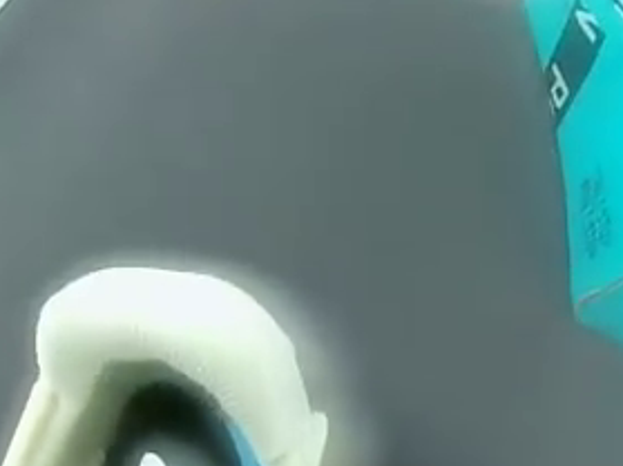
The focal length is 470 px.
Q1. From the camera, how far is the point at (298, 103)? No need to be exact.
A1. It's about 0.25 meters away.

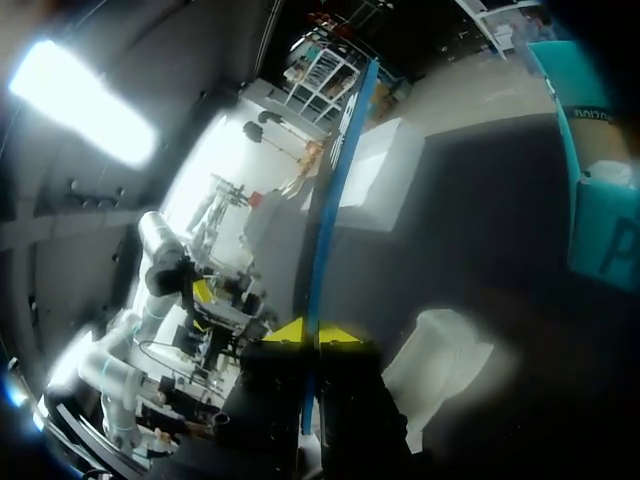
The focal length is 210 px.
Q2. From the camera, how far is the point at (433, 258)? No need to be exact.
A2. It's about 0.32 meters away.

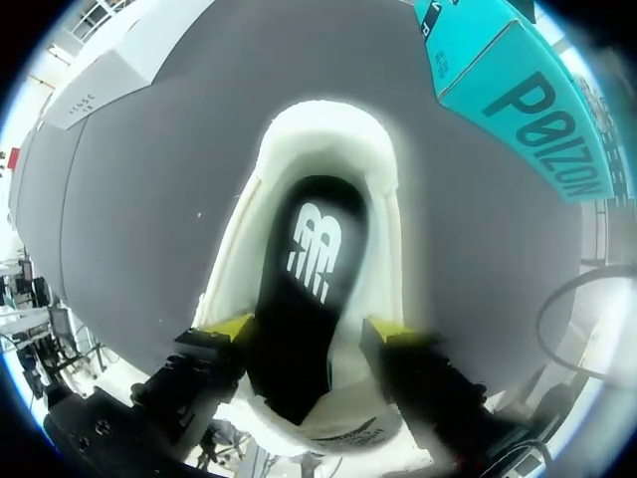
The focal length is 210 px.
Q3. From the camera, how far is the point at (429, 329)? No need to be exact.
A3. It's about 0.18 meters away.

